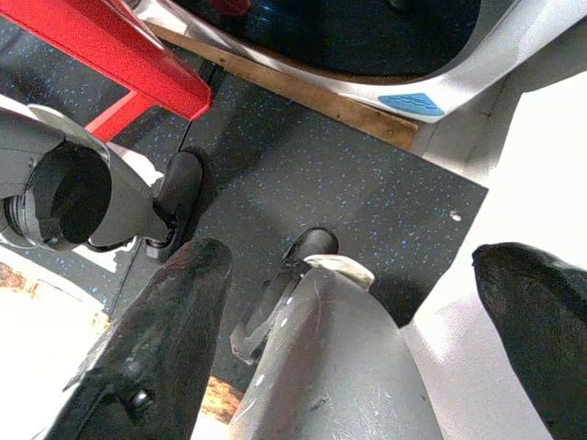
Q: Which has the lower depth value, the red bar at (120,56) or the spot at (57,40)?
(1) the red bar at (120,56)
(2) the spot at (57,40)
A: 2
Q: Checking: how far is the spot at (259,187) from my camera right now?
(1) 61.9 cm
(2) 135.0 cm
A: 1
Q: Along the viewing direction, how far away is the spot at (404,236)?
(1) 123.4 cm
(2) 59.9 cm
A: 2
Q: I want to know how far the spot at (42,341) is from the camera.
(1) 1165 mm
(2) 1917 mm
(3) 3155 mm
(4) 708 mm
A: 4
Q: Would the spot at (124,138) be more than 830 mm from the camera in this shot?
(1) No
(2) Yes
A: 1
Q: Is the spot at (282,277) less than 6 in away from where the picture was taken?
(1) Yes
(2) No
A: 2
